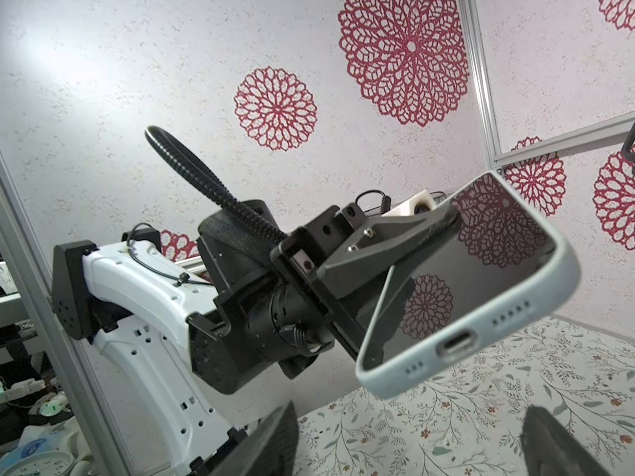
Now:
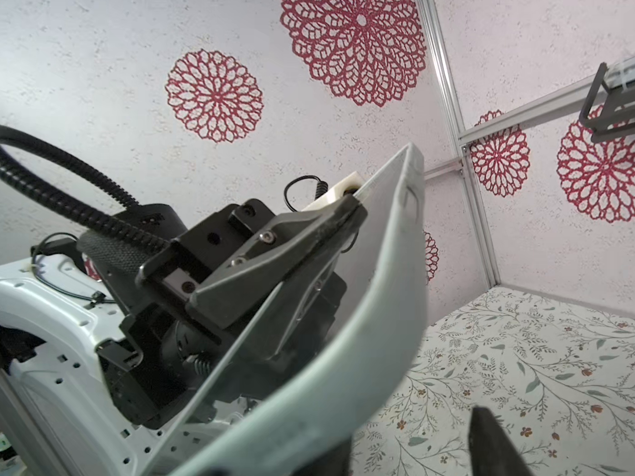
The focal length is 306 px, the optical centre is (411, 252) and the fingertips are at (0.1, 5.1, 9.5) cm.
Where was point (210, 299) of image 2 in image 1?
[335, 274]
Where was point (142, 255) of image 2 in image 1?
[254, 240]
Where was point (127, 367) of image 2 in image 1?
[214, 335]
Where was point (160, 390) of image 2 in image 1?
[243, 358]
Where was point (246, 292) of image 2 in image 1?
[364, 271]
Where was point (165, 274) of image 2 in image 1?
[292, 253]
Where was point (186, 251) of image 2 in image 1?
[309, 237]
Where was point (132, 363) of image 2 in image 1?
[219, 333]
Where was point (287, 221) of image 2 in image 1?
[385, 222]
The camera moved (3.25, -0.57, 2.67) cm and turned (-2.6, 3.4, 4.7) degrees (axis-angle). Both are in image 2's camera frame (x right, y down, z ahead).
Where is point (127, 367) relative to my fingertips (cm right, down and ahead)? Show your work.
Match in image 1: (214, 335)
Lens distortion: small
Without the rotation = (214, 335) rotated by (2.6, -3.4, -4.7) degrees = (197, 340)
Disparity in x = 197 - 127 = 70 px
Pixels from centre = 197 - 411 = -214 px
Depth = (focal length * move right - pixels from centre * move ahead) / disparity = (306 * 3.25 - (-214) * 2.67) / 70 = (994.5 - (-571.38)) / 70 = 1565.88 / 70 = 22.4 cm
Right of the camera ~ -20.9 cm
Down from the camera ~ 7.8 cm
Offset = (right, down, depth) - fingertips = (-20.9, 7.8, 22.4) - (0.1, 5.1, 9.5) = (-21.0, 2.7, 12.9) cm
Is that point where the fingertips would close? no
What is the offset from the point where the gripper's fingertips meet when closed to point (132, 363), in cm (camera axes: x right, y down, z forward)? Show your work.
Match in image 1: (219, 333)
Lens distortion: small
Without the rotation = (219, 333) rotated by (2.6, -3.4, -4.7) degrees = (202, 338)
Disparity in x = 202 - 132 = 70 px
Pixels from centre = 202 - 411 = -209 px
Depth = (focal length * move right - pixels from centre * move ahead) / disparity = (306 * 3.25 - (-209) * 2.67) / 70 = (994.5 - (-558.03)) / 70 = 1552.53 / 70 = 22.2 cm
Right of the camera ~ -20.3 cm
Down from the camera ~ 7.5 cm
Offset = (right, down, depth) - fingertips = (-20.3, 7.5, 22.2) - (0.1, 5.1, 9.5) = (-20.4, 2.4, 12.7) cm
Is that point where the fingertips would close? no
